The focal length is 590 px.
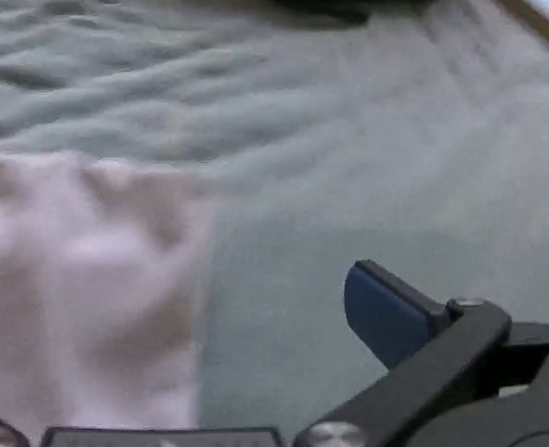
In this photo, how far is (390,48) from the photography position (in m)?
0.458

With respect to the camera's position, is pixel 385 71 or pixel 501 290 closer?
pixel 501 290

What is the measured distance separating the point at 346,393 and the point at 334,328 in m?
0.032

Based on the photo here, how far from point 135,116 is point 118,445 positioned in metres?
0.281

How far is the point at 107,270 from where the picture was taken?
0.672 feet

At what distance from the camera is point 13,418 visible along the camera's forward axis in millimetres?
160

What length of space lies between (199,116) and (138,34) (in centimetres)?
10.1

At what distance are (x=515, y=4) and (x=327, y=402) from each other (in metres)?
0.521

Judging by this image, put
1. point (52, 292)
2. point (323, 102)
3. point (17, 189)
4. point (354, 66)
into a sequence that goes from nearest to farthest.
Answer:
point (52, 292), point (17, 189), point (323, 102), point (354, 66)

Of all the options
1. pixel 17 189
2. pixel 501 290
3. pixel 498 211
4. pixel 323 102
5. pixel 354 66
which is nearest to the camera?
pixel 17 189

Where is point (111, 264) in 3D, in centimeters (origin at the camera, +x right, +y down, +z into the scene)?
(-5.8, 1.5, 20.8)

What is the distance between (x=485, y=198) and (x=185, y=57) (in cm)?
21.4

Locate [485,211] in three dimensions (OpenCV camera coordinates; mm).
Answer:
(124, -3, 334)

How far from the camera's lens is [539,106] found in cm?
44.2

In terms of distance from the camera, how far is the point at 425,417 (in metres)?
0.078

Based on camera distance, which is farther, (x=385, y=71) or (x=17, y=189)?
(x=385, y=71)

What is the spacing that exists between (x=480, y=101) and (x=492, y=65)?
7.2cm

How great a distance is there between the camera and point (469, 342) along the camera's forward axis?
0.090m

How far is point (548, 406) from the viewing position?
72 millimetres

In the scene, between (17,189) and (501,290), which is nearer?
(17,189)

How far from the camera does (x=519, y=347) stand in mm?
91

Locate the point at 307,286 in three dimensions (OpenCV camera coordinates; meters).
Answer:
(0.015, 0.029, 0.267)

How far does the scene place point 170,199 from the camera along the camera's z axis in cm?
23.4
